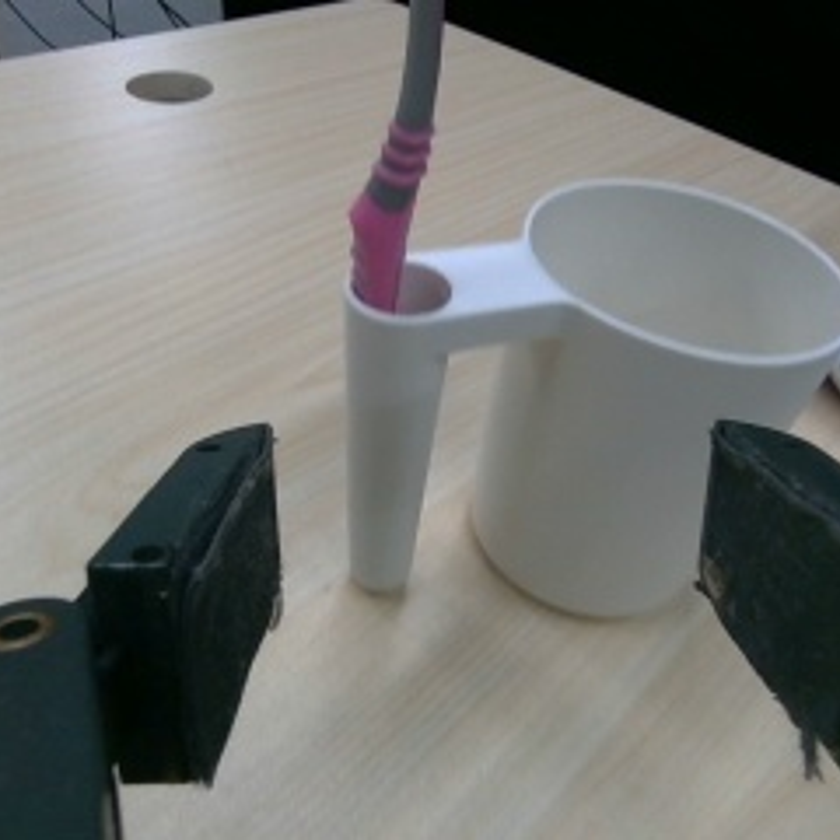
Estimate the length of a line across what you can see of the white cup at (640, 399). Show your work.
Real span ~ 9.8 cm
Edge pixels: (348, 399), (810, 399)
Span in the image = 810 - 348 = 462 px
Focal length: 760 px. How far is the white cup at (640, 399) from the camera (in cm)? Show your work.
Distance from the camera = focal length * real span / span in the image = 760 * 9.8 / 462 = 16.1 cm
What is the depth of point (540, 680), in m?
0.200
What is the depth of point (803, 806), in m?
0.185
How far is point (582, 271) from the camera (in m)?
0.200
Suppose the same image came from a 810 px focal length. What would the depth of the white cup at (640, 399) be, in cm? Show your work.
Distance from the camera = focal length * real span / span in the image = 810 * 9.8 / 462 = 17.2 cm
